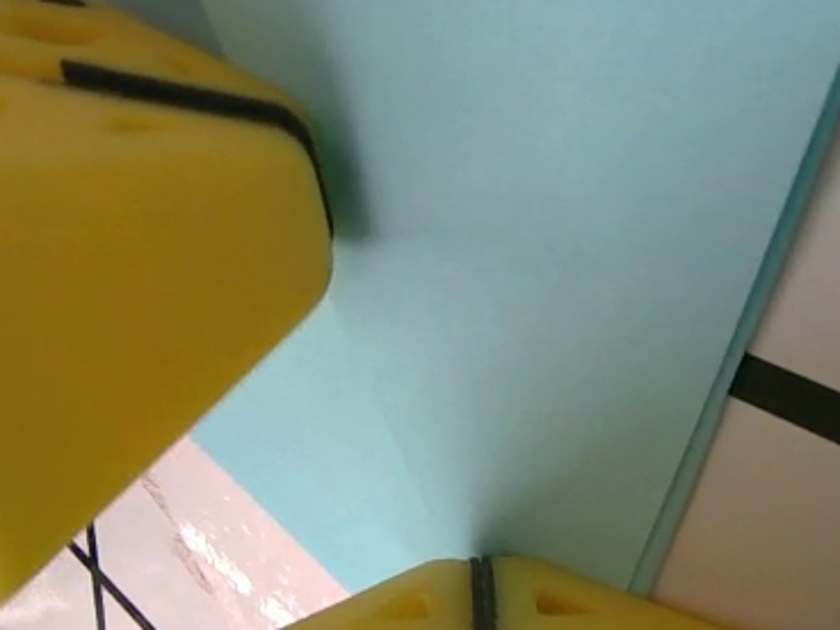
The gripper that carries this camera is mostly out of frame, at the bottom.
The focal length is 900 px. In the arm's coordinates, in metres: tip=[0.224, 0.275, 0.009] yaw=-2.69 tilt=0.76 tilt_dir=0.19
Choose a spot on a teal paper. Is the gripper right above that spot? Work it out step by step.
Teal paper: pixel (558, 35)
Spot straight below the gripper: (505, 596)
Gap right in the picture ≈ 0.008 m
Gap up in the picture ≈ 0.057 m
Picture right, in the arm's axes = (cos(yaw), sin(yaw)) = (cos(-2.69), sin(-2.69)) = (-0.900, -0.436)
Picture up, in the arm's axes = (-sin(yaw), cos(yaw)) = (0.436, -0.900)
Move = gap right · picture right + gap up · picture up = 0.008 · (-0.900, -0.436) + 0.057 · (0.436, -0.900) = (0.018, -0.055) m
Goal = tip + move = (0.224, 0.275) + (0.018, -0.055) = (0.242, 0.220) m
Length of the move = √(0.018² + (-0.055)²) = 0.058 m
Lined up (within 0.02 m)? 0.058 ≥ 0.02, so no
